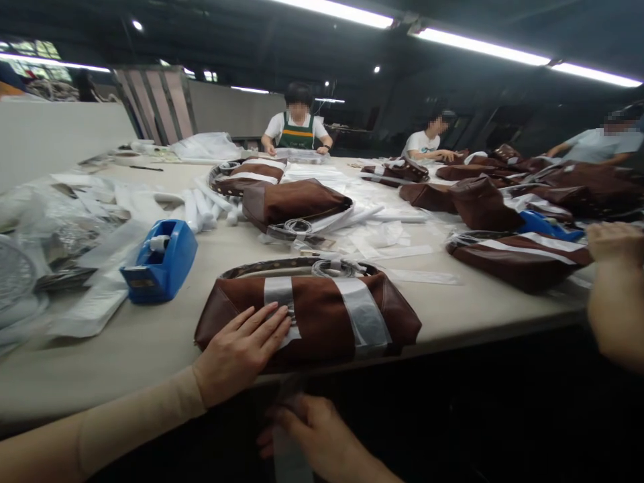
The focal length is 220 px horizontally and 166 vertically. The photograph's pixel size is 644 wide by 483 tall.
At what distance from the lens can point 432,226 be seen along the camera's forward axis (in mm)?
824

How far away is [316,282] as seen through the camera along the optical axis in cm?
37.0

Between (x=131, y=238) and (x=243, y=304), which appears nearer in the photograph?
(x=243, y=304)

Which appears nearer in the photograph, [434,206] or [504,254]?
[504,254]

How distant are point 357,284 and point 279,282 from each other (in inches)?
5.28

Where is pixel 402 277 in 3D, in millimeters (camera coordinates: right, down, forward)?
(191, 112, 527)

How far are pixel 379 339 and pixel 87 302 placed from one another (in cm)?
45.5

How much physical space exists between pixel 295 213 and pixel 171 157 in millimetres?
1116

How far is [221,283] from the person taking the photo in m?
0.36

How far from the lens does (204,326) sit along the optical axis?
29.5 cm

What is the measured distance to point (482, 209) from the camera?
800mm

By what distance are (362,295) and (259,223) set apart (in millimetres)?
358

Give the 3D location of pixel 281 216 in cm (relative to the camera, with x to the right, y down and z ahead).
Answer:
(-11.0, -9.0, 56.9)

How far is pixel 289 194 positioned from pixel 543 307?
0.70m

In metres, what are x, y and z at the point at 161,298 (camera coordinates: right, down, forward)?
(-0.285, 0.134, 0.362)

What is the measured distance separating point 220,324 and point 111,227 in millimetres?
380

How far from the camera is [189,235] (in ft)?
1.60

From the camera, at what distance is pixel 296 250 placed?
1.688 feet

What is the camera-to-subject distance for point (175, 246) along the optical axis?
41.0cm

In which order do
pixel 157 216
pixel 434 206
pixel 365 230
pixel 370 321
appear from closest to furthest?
pixel 370 321, pixel 157 216, pixel 365 230, pixel 434 206

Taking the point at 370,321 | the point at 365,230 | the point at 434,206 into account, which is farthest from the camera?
the point at 434,206

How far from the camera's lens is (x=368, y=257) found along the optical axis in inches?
23.24

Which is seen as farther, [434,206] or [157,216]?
[434,206]
